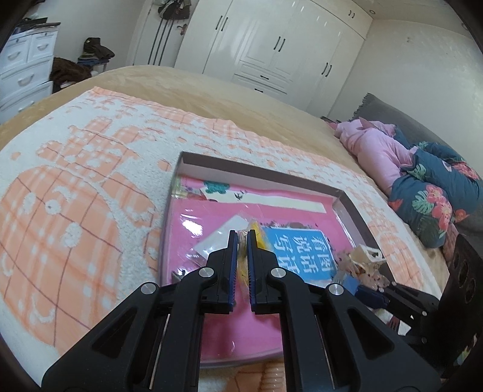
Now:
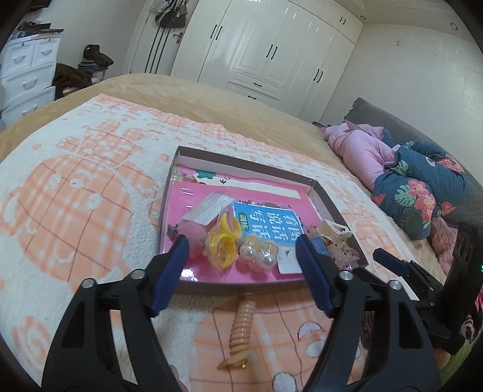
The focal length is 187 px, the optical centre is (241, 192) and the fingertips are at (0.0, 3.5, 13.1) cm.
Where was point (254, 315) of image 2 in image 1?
[285, 380]
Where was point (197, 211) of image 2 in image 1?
[209, 244]
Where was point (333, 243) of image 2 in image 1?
[366, 273]
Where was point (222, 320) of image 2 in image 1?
[247, 387]
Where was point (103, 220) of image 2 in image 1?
[84, 264]
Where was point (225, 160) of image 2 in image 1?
[240, 169]
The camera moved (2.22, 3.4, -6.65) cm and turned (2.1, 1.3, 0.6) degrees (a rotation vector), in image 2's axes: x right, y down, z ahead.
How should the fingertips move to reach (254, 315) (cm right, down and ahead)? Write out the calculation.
Match in image 1: (285, 380)
Lens distortion: too large to triangulate
Depth by eye ≈ 16.2 cm
Right of the camera ≈ 1.4 cm
Down from the camera ≈ 12.9 cm
Offset = (right, down, depth) − fingertips = (1.4, 12.9, 16.2) − (0.0, 3.5, 13.1) = (1.4, 9.4, 3.1) cm
Would closing now pinch that exact spot? no
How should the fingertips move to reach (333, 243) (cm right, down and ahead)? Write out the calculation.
Match in image 1: (366, 273)
Lens distortion: too large to triangulate
Depth by eye ≈ 25.1 cm
Right of the camera ≈ 14.0 cm
Down from the camera ≈ 7.9 cm
Offset = (right, down, depth) − fingertips = (14.0, 7.9, 25.1) − (0.0, 3.5, 13.1) = (14.0, 4.4, 12.0) cm
Would closing now pinch that exact spot? no
